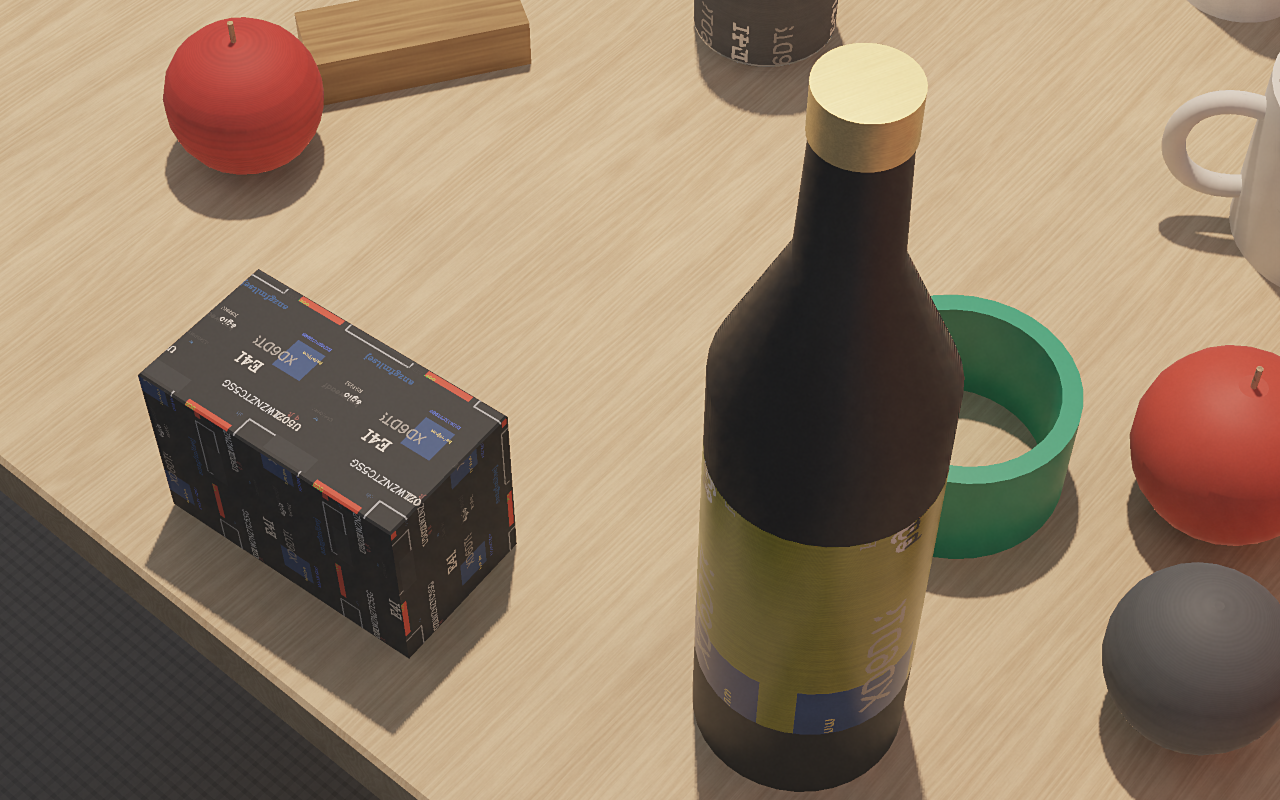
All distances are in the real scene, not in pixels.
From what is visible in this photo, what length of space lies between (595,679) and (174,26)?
40.6 centimetres

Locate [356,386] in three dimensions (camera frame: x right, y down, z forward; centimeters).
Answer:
(-10.1, -0.5, 77.0)

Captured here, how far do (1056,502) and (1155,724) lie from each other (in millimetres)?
120

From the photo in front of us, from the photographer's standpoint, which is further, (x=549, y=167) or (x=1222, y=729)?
(x=549, y=167)

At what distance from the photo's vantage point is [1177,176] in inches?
35.93

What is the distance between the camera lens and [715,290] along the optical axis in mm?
906

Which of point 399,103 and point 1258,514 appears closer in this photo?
point 1258,514

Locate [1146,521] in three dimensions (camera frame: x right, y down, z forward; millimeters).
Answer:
(195, 47, 833)

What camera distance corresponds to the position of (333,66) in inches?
37.76

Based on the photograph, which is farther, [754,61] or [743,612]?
[754,61]

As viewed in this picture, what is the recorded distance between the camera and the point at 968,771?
0.77m

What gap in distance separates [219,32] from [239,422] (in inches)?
8.93

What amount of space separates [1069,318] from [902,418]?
1.009ft

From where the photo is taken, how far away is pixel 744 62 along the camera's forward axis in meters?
0.99

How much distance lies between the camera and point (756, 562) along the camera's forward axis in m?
0.66

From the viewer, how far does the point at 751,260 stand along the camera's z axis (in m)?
0.92

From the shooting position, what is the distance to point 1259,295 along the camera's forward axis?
905mm
